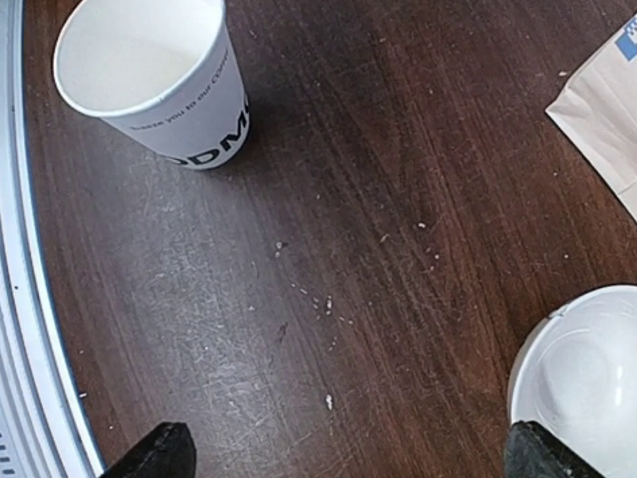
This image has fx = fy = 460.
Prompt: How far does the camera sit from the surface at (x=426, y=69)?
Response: Maybe 0.290 meters.

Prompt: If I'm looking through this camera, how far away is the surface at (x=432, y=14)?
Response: 0.294 meters from the camera.

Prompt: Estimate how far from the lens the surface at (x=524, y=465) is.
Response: Around 0.084 meters.

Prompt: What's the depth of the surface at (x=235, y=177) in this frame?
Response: Its depth is about 0.300 meters.

